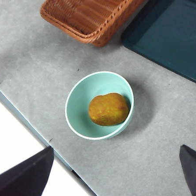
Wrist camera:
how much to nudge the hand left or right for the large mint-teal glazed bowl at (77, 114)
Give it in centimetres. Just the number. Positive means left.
7.1

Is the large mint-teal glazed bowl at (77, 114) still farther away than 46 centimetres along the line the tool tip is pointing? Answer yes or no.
no

